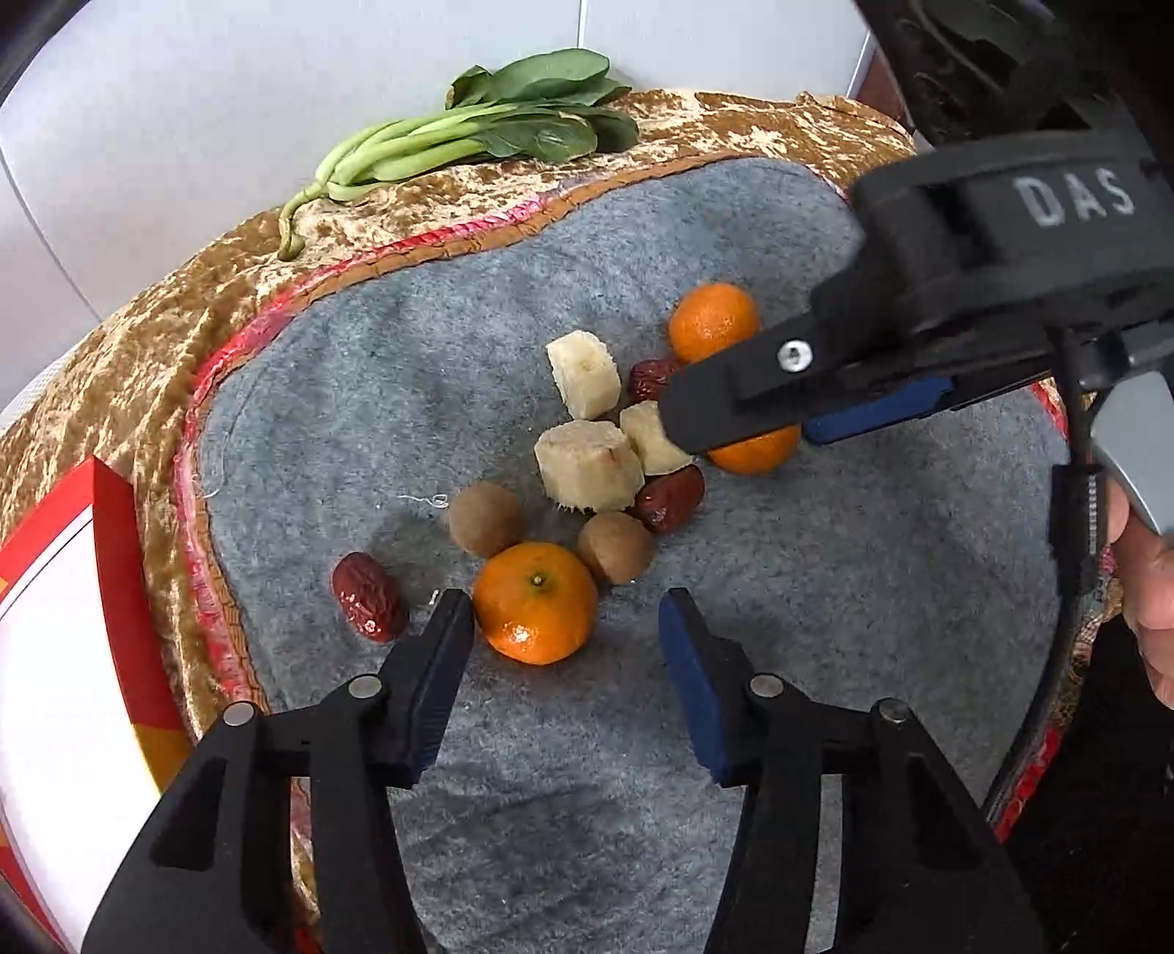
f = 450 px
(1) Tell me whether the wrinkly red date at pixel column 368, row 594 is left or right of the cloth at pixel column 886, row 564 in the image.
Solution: left
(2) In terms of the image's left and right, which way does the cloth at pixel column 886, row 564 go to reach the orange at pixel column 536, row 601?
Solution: left
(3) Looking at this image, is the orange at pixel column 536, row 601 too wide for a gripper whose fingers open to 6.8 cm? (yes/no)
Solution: no
